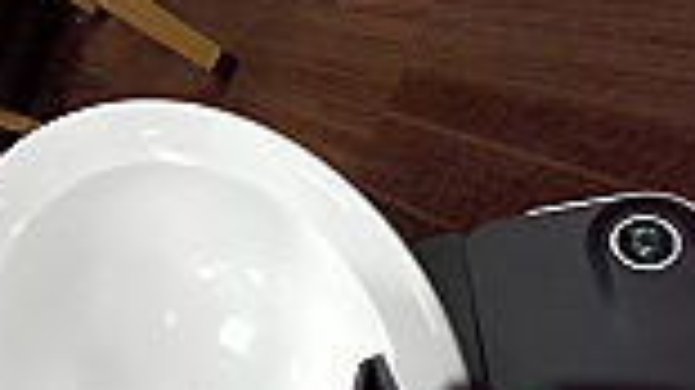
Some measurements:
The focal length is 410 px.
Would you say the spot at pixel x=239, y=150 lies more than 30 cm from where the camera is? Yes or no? no
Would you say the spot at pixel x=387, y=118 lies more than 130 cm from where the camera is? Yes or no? no
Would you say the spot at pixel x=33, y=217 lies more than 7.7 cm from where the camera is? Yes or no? yes
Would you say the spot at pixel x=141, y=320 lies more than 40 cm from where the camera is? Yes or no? no
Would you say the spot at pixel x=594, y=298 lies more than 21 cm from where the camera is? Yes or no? yes
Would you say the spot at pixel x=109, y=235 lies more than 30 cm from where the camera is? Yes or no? no
